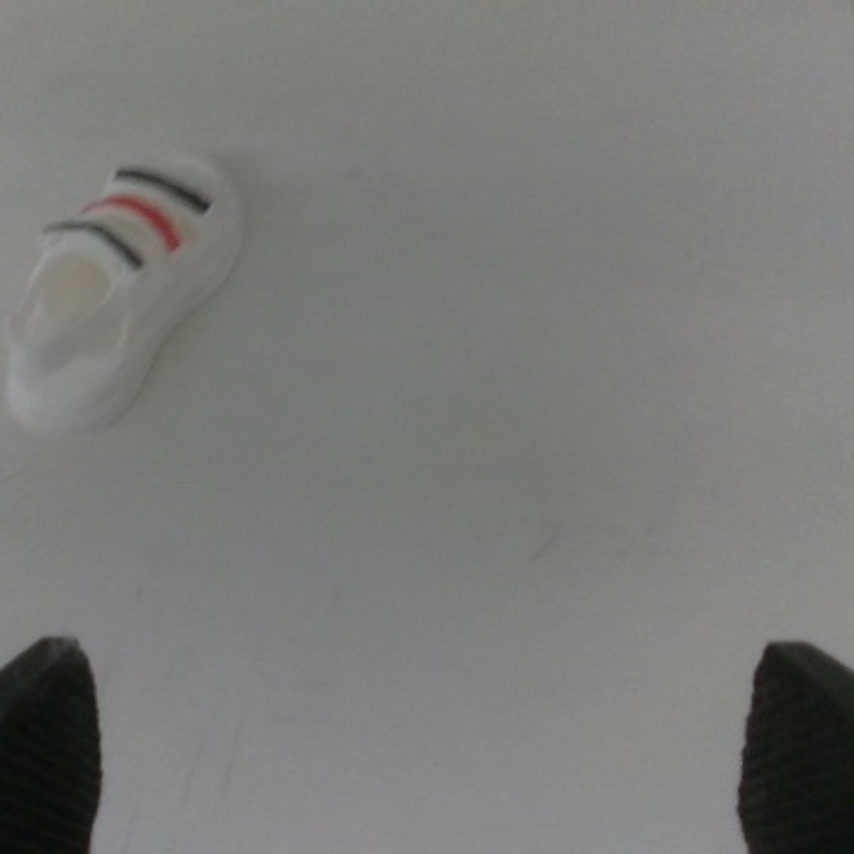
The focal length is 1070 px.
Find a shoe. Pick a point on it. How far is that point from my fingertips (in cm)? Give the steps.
Where the fingertips would meet: at (425, 710), depth: about 11.9 cm
Shoe: at (122, 321), depth: about 41.8 cm
Ahead = object depth - fingertip depth = 41.8 - 11.9 = 29.9 cm
Right of the fingertips: about -10.1 cm
Down from the fingertips: about -7.2 cm
Total distance = sqrt(ahead^2 + right^2 + down^2) = sqrt(29.9^2 + (-10.1)^2 + (-7.2)^2) = 32.4 cm
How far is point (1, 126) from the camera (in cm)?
48.8
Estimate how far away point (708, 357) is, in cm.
42.4
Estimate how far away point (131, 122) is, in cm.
48.6
